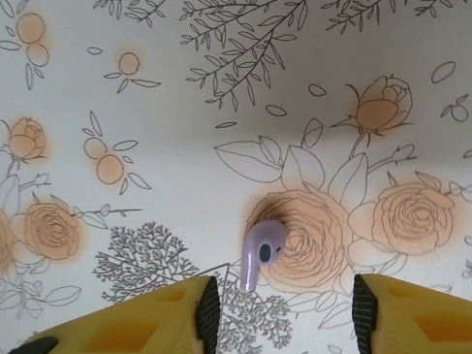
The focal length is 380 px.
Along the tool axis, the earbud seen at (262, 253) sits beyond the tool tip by 3.1 cm.
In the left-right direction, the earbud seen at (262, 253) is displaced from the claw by 0.8 cm to the left.
